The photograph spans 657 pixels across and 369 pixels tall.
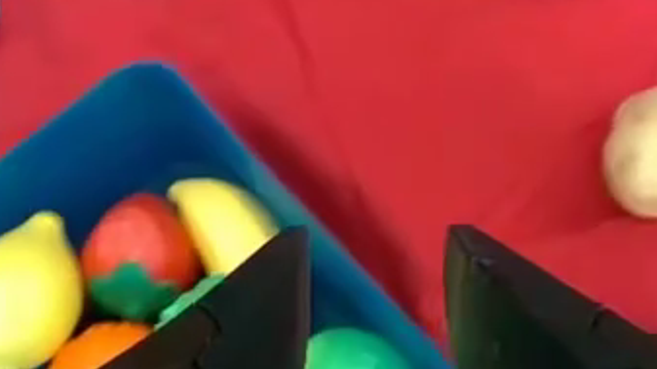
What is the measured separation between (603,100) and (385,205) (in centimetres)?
11.1

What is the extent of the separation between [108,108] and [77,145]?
19mm

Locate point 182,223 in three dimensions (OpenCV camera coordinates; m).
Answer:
(-0.058, 0.015, 0.250)

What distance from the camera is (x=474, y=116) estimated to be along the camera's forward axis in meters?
0.29

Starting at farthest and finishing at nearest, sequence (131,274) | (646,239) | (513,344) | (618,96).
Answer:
(618,96), (646,239), (131,274), (513,344)

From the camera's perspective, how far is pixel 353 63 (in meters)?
0.30

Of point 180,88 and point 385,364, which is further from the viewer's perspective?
point 180,88

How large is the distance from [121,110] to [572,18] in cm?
21.3

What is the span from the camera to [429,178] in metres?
0.28

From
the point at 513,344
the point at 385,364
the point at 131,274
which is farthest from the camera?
the point at 131,274

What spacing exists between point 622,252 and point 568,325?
208mm

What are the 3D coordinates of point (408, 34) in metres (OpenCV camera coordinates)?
(0.039, -0.074, 0.307)

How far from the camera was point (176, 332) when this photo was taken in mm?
69

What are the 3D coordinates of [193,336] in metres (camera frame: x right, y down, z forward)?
(-0.014, 0.016, 0.068)

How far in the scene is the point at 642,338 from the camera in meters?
0.07

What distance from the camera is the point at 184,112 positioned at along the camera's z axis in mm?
248

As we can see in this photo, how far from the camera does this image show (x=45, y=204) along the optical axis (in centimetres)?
25.0

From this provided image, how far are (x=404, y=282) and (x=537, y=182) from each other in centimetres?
7.2

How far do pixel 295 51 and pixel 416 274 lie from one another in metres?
0.12

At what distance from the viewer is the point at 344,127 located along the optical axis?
0.948ft

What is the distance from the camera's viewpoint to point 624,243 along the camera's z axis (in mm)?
257

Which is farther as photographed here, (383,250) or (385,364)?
(383,250)

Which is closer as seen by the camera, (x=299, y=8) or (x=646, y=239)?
(x=646, y=239)
